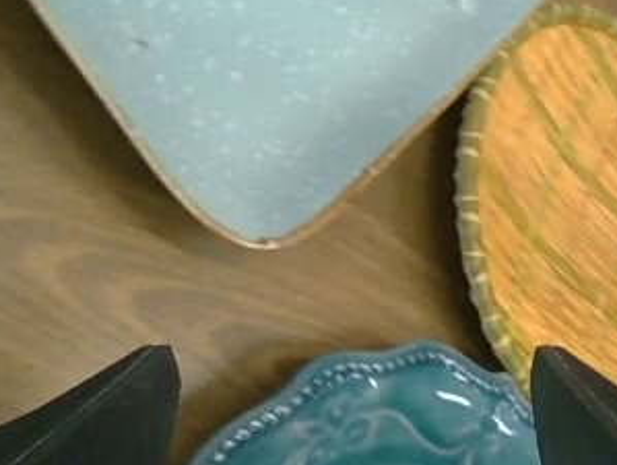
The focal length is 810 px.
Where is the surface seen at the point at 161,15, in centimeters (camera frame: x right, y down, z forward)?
(-3.9, -5.8, 22.3)

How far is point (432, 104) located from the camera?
0.847 ft

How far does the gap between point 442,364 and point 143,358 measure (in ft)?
0.461

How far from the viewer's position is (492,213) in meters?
0.294

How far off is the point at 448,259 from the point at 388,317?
0.038m

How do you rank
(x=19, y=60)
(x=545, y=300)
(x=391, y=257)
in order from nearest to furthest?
(x=19, y=60) < (x=391, y=257) < (x=545, y=300)

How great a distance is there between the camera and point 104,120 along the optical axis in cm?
22.7

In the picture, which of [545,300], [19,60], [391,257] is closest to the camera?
[19,60]

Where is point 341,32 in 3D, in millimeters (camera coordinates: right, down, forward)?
(11, -64, 262)

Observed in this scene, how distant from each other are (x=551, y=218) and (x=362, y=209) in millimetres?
94

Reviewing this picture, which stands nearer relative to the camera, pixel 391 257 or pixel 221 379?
pixel 221 379

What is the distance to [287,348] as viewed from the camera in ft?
0.831

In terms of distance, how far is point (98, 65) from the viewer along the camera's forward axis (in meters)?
0.204

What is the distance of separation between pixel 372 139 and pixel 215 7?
5.9cm

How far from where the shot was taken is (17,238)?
21.0 cm

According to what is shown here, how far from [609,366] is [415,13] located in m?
0.166

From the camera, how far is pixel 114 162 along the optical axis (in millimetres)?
227

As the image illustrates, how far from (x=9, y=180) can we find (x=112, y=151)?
2.9 centimetres

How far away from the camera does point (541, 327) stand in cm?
30.8

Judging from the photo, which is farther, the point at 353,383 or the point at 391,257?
the point at 391,257

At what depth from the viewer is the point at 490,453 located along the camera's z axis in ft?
0.901

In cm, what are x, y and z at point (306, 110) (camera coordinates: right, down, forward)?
(0.0, -3.7, 24.8)
